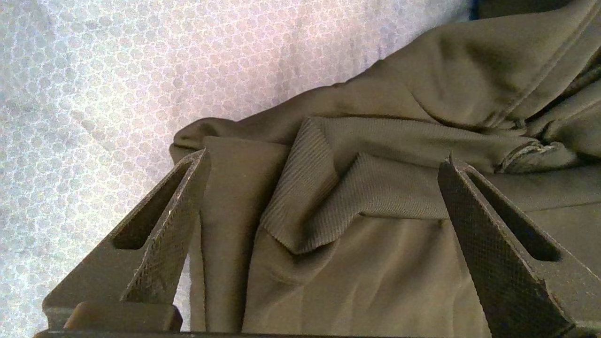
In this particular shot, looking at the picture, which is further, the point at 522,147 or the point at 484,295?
the point at 522,147

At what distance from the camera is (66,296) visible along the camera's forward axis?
6.3 cm

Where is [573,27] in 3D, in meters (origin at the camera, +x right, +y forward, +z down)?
(0.165, 0.184, -0.088)

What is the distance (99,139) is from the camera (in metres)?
0.186

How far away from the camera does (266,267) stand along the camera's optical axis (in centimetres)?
16.9

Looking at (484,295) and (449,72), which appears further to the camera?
(449,72)

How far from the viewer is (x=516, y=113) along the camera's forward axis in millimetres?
222

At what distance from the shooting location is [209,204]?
166mm

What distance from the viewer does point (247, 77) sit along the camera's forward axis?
0.682 ft

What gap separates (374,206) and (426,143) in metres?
0.068

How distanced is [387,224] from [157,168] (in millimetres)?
167

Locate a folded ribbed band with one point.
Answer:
[328,197]

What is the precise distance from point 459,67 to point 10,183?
296 mm

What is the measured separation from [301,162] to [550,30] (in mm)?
173

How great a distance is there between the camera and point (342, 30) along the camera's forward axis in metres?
0.225

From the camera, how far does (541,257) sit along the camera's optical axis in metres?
0.079

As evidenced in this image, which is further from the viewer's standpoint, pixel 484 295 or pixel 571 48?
pixel 571 48

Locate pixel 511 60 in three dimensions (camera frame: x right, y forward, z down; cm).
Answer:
(13.9, 20.0, -7.4)
